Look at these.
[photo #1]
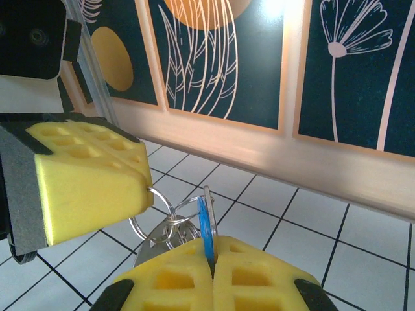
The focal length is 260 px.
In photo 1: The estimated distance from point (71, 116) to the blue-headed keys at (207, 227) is 11.0 centimeters.
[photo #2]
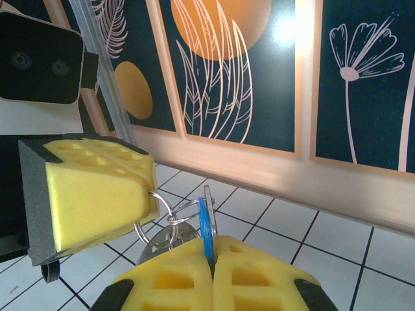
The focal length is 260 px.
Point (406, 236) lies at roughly 45.1 centimeters from the camera.
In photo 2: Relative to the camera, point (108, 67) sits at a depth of 78.1 centimeters.
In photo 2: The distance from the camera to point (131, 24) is 65.3 centimeters.
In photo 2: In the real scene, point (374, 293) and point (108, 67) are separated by 83.6 centimeters, point to point.
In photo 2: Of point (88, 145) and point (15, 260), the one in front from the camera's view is point (88, 145).
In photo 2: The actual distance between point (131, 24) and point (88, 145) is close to 63.7 centimeters.
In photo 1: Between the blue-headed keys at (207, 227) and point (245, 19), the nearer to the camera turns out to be the blue-headed keys at (207, 227).
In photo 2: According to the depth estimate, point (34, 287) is 48.7 centimeters from the camera.
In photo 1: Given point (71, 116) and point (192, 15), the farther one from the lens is point (192, 15).
